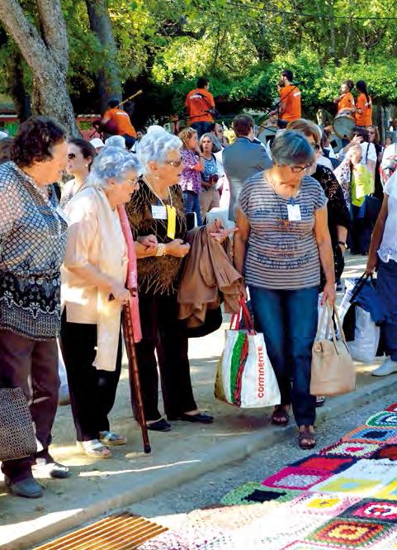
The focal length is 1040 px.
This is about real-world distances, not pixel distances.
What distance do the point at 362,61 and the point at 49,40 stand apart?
27.9 metres

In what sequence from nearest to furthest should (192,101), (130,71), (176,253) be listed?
(176,253) → (192,101) → (130,71)

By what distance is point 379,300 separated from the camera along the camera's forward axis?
7.70 metres

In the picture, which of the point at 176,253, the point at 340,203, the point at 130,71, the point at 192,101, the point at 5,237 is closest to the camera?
the point at 5,237

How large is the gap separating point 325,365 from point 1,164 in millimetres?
2342

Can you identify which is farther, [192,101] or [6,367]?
[192,101]

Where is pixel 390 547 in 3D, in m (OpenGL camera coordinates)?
(0.85, -1.21, -4.57)

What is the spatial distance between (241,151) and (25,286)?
5.79m

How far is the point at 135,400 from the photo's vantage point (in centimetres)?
627

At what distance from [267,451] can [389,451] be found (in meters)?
0.75

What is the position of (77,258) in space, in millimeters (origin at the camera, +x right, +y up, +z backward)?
(-672, 93, -5795)

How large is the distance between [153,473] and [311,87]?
31974mm

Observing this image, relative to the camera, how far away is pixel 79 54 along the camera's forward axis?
27.7 m

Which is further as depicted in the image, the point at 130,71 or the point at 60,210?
the point at 130,71

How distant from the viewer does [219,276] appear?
6338mm

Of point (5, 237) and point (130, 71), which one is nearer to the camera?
point (5, 237)

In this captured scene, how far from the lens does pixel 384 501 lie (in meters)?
5.24

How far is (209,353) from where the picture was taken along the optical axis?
9015 millimetres

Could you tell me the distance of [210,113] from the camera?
16.6 meters

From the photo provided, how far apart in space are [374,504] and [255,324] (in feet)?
5.50

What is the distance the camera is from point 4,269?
5202 millimetres

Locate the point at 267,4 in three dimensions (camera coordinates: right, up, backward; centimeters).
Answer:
(264, 1039, -4035)

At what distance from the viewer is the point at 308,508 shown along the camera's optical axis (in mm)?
5192
